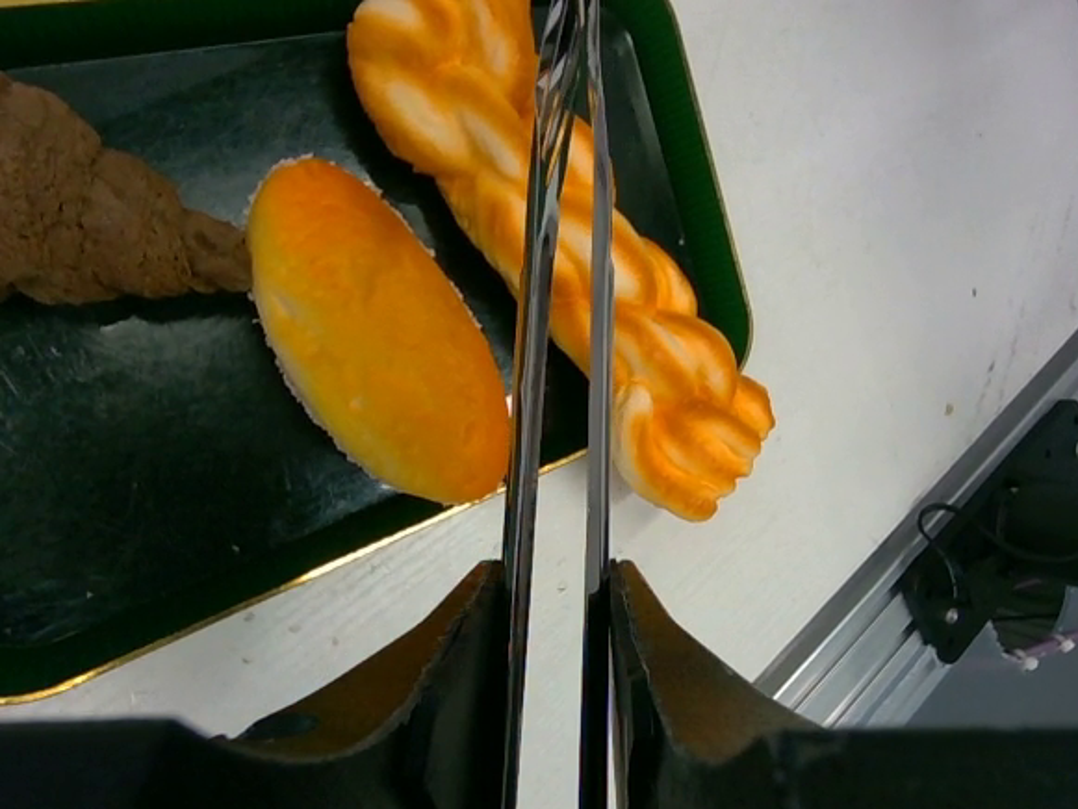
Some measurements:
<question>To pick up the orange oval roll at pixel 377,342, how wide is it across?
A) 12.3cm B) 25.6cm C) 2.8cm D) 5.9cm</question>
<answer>D</answer>
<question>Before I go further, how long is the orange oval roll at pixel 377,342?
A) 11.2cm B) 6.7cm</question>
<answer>A</answer>
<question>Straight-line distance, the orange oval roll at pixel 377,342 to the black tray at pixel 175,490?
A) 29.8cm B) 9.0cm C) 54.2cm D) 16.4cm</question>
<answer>B</answer>
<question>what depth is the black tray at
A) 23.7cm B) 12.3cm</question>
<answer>A</answer>
